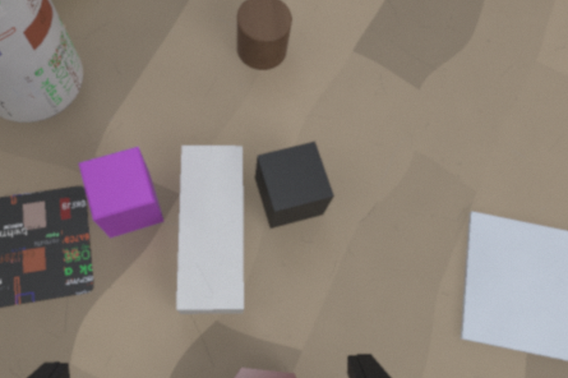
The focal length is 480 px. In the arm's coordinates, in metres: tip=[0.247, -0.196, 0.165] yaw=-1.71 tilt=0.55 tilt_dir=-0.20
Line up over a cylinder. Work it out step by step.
Cylinder: pixel (263, 32)
Spot straight below the gripper: (220, 367)
Offset right in the image: about 0.022 m
Offset up in the image: about 0.161 m
Image right, in the arm's axes = (cos(yaw), sin(yaw)) = (cos(-1.71), sin(-1.71)) = (-0.139, -0.990)
Image up, in the arm's axes = (-sin(yaw), cos(yaw)) = (0.990, -0.139)
Move = offset right * image right + offset up * image up = 0.022 * (-0.139, -0.990) + 0.161 * (0.990, -0.139) = (0.156, -0.044) m
Goal = tip + move = (0.247, -0.196) + (0.156, -0.044) = (0.403, -0.240) m
Distance to move = sqrt(0.156^2 + (-0.044)^2) = 0.162 m
Lined up before the move (within 0.02 m)? 0.162 >= 0.02, so no
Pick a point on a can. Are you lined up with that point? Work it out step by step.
Can: pixel (8, 46)
Spot straight below the gripper: (220, 367)
Offset right in the image: about -0.083 m
Offset up in the image: about 0.126 m
Image right, in the arm's axes = (cos(yaw), sin(yaw)) = (cos(-1.71), sin(-1.71)) = (-0.139, -0.990)
Image up, in the arm's axes = (-sin(yaw), cos(yaw)) = (0.990, -0.139)
Move = offset right * image right + offset up * image up = -0.083 * (-0.139, -0.990) + 0.126 * (0.990, -0.139) = (0.136, 0.065) m
Goal = tip + move = (0.247, -0.196) + (0.136, 0.065) = (0.383, -0.131) m
Distance to move = sqrt(0.136^2 + 0.065^2) = 0.151 m
Lined up (within 0.02 m)? 0.151 >= 0.02, so no
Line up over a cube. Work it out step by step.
Cube: pixel (292, 184)
Spot straight below the gripper: (220, 367)
Offset right in the image: about 0.032 m
Offset up in the image: about 0.078 m
Image right, in the arm's axes = (cos(yaw), sin(yaw)) = (cos(-1.71), sin(-1.71)) = (-0.139, -0.990)
Image up, in the arm's axes = (-sin(yaw), cos(yaw)) = (0.990, -0.139)
Move = offset right * image right + offset up * image up = 0.032 * (-0.139, -0.990) + 0.078 * (0.990, -0.139) = (0.073, -0.043) m
Goal = tip + move = (0.247, -0.196) + (0.073, -0.043) = (0.320, -0.239) m
Distance to move = sqrt(0.073^2 + (-0.043)^2) = 0.085 m
Lined up before the move (within 0.02 m)? 0.085 >= 0.02, so no
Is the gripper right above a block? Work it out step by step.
Block: pixel (211, 231)
Spot straight below the gripper: (220, 367)
Offset right in the image: about -0.004 m
Offset up in the image: about 0.059 m
Image right, in the arm's axes = (cos(yaw), sin(yaw)) = (cos(-1.71), sin(-1.71)) = (-0.139, -0.990)
Image up, in the arm's axes = (-sin(yaw), cos(yaw)) = (0.990, -0.139)
Move = offset right * image right + offset up * image up = -0.004 * (-0.139, -0.990) + 0.059 * (0.990, -0.139) = (0.059, -0.004) m
Goal = tip + move = (0.247, -0.196) + (0.059, -0.004) = (0.306, -0.200) m
Distance to move = sqrt(0.059^2 + (-0.004)^2) = 0.059 m
Lined up (within 0.02 m)? 0.059 >= 0.02, so no
